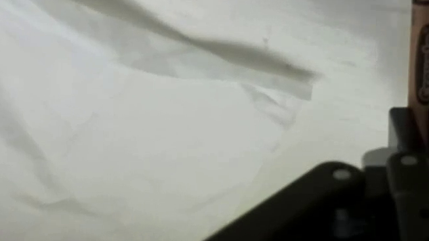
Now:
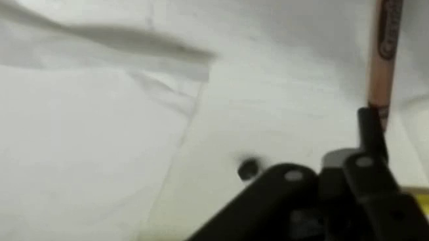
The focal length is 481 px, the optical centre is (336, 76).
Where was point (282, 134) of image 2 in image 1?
[364, 149]
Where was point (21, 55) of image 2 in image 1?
[153, 61]
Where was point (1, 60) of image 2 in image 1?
[135, 63]
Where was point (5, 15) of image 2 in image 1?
[147, 26]
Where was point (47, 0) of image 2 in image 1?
[184, 17]
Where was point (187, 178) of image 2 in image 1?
[272, 180]
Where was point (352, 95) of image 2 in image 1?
out of view
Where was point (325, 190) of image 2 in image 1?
on the gripper
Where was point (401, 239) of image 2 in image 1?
on the gripper
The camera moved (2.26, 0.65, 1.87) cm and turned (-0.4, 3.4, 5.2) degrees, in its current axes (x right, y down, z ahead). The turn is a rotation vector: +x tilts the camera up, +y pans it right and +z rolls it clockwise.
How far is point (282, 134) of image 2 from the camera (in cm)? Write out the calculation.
In image 1: (364, 149)
Lens distortion: small
Without the rotation = (364, 149) rotated by (0.4, -3.4, -5.2) degrees = (342, 144)
Disparity in x = 342 − 282 = 60 px
Pixels from centre = 342 − 336 = 6 px
Depth = (focal length × move right − pixels from centre × move ahead) ÷ disparity = (481 × 2.26 − 6 × 1.87) ÷ 60 = (1087.06 − 11.22) ÷ 60 = 1075.84 ÷ 60 = 17.9 cm
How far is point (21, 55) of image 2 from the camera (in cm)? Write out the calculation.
In image 1: (153, 61)
Lens distortion: small
Without the rotation = (153, 61) rotated by (0.4, -3.4, -5.2) degrees = (119, 76)
Disparity in x = 119 − 21 = 98 px
Pixels from centre = 119 − 336 = -217 px
Depth = (focal length × move right − pixels from centre × move ahead) ÷ disparity = (481 × 2.26 − (-217) × 1.87) ÷ 98 = (1087.06 − (-405.79)) ÷ 98 = 1492.85 ÷ 98 = 15.2 cm
